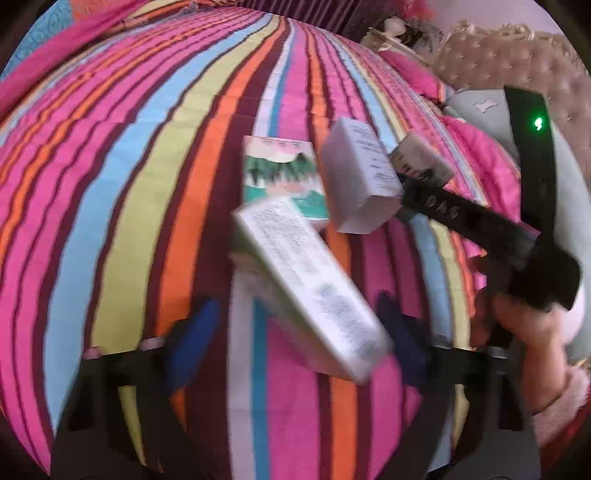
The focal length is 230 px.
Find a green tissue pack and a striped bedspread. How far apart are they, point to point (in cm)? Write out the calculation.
Green tissue pack: pixel (284, 177), depth ≈ 13.3 cm
Striped bedspread: pixel (111, 185), depth ≈ 11.2 cm
Difference in the image plane ≈ 11.6 cm
Depth difference = 13.3 − 11.2 = 2.1 cm
Distance = √(difference in the image plane² + depth difference²) = √(11.6² + 2.1²) = 11.8 cm
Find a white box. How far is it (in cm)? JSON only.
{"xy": [358, 177], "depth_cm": 13.3}
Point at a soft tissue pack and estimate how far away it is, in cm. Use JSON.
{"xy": [421, 163], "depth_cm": 14.2}
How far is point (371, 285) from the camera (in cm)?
14.7
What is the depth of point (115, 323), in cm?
8.3
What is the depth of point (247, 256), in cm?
10.2
